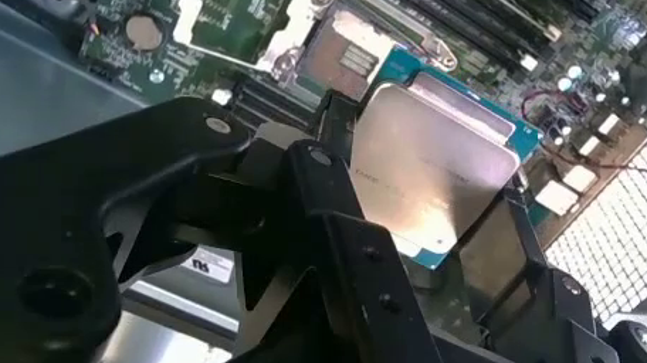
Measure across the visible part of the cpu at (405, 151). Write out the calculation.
Actual size ≈ 4.0 cm
Edges: (358, 121), (490, 204)
Apparent size = √((490 - 358)² + (204 - 121)²) = 156 px
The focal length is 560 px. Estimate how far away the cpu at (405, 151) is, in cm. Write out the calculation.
Distance = focal length · actual size / apparent size = 560 · 4.0 / 156 = 14.4 cm
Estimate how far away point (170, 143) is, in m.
0.093
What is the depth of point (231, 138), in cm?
10.3
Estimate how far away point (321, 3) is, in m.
0.316
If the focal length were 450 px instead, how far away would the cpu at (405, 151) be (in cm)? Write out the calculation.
Distance = focal length · actual size / apparent size = 450 · 4.0 / 156 = 11.5 cm
